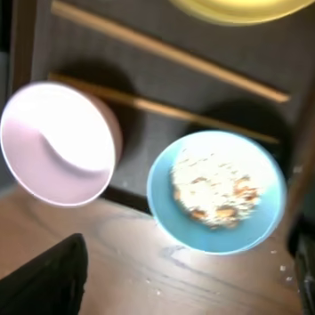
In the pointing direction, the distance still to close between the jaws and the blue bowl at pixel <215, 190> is 17.9 cm.
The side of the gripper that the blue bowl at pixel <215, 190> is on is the right.
